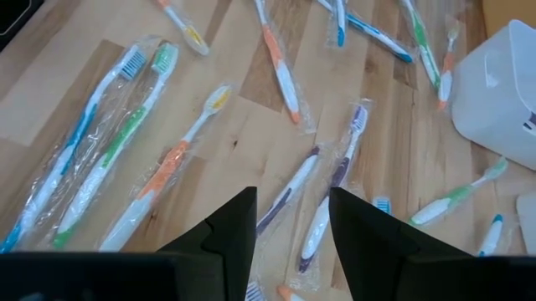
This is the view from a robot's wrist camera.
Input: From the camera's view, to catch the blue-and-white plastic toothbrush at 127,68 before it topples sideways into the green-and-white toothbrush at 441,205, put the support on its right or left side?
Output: right
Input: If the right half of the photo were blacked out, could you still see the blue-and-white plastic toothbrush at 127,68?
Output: yes
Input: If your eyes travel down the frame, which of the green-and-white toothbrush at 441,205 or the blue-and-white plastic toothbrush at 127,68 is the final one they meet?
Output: the green-and-white toothbrush
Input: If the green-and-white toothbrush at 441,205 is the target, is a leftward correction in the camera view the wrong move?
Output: yes
